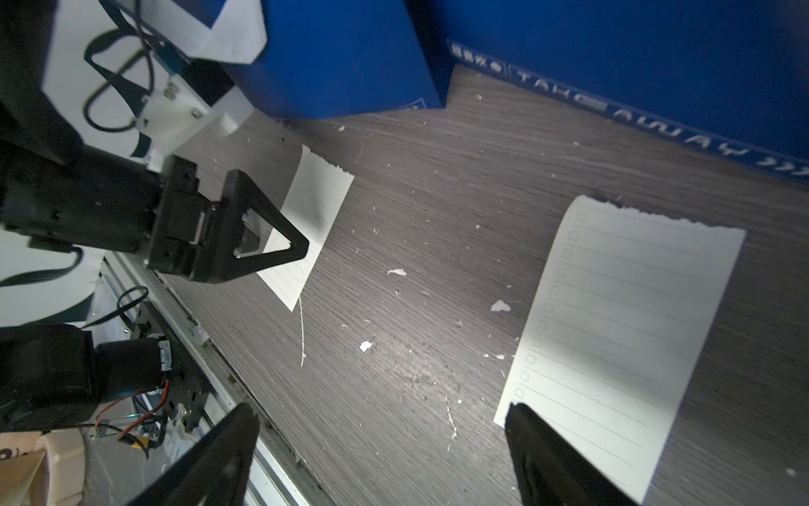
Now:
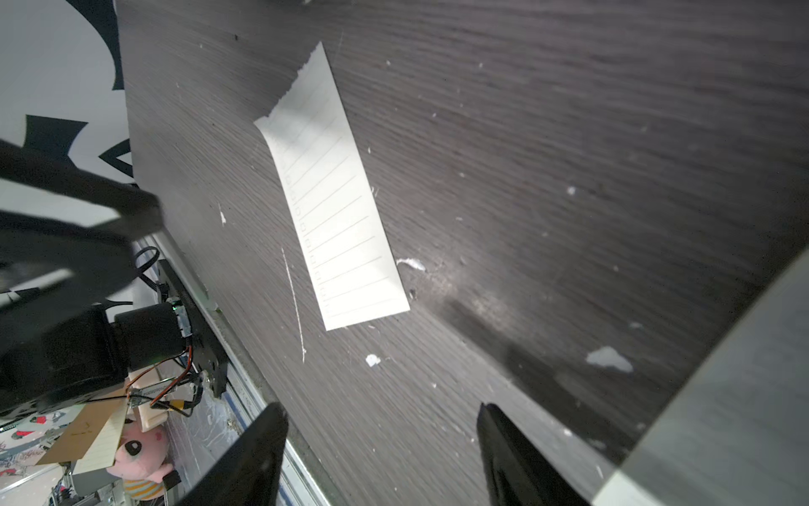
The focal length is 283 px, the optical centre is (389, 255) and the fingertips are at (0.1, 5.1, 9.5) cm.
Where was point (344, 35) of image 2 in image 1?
[362, 148]
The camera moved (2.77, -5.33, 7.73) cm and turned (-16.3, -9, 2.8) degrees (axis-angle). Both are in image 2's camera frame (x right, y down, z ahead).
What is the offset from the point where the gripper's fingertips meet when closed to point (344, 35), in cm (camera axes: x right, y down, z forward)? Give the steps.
Match in image 1: (362, 148)
Lens distortion: small
Corrected for the turn = (362, 148) rotated by (16.3, 9, -2.8) degrees = (398, 43)
Parallax in x = 398 - 344 = 54 px
Pixels from centre = 398 - 389 = 9 px
Depth = (focal length * move right - pixels from centre * move ahead) / parallax = (283 * 2.77 - 9 * 7.73) / 54 = (783.91 - 69.57) / 54 = 714.34 / 54 = 13.2 cm
Right of the camera ~ -2.1 cm
Down from the camera ~ -9.6 cm
Offset = (right, down, depth) - fingertips = (-2.1, -9.6, 13.2) - (0.1, 5.1, 9.5) = (-2.2, -14.7, 3.7) cm
Would closing now pinch that exact spot? no
